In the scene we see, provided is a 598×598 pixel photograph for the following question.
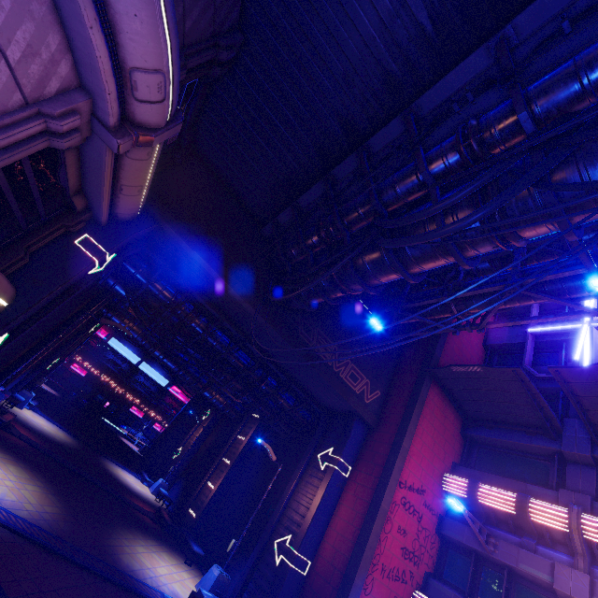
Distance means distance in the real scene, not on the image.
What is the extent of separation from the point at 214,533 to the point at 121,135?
19.9 m

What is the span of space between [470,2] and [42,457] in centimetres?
2259

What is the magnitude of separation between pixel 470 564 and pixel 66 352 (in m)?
29.5

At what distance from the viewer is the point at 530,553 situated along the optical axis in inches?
424

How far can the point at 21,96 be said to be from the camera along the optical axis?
4844 millimetres

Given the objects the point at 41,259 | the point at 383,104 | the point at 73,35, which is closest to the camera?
the point at 73,35

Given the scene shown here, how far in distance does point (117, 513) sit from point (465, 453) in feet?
57.0

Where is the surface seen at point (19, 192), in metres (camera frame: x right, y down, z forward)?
(-6.58, -2.51, 7.03)

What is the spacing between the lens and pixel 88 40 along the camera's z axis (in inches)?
184

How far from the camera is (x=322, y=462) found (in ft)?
47.6

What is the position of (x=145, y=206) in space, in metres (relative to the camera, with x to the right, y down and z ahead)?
(-5.58, -3.34, 10.86)

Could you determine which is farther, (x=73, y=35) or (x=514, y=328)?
(x=514, y=328)

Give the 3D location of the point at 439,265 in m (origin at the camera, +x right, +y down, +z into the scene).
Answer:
(3.72, -0.88, 7.91)

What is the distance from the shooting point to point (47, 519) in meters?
9.96

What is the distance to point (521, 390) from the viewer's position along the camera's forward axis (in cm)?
1238

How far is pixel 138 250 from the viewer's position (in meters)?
12.9

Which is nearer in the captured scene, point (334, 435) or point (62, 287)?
point (62, 287)

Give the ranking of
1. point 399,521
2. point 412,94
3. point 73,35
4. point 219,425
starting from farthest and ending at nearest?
point 219,425, point 399,521, point 412,94, point 73,35

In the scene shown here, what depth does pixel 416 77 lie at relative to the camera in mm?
6926

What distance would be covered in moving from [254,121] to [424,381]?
13288mm

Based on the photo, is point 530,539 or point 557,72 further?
point 530,539

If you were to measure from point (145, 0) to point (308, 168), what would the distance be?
6182 mm

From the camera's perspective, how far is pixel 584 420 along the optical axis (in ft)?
36.7
